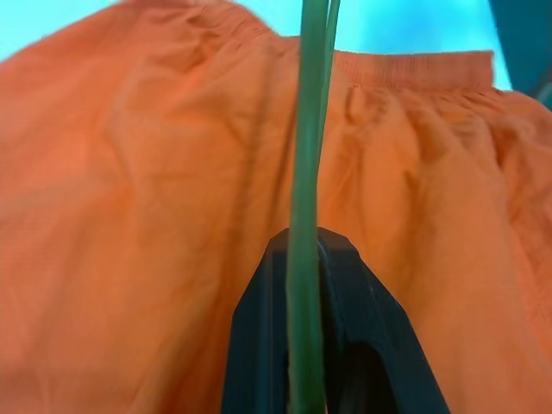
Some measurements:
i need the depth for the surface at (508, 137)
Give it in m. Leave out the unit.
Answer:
0.183
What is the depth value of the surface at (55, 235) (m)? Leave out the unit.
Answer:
0.141
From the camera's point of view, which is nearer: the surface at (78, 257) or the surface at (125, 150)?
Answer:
surface at (78, 257)
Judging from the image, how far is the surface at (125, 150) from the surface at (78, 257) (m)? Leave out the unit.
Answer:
0.057
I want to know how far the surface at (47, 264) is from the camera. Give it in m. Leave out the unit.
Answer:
0.134
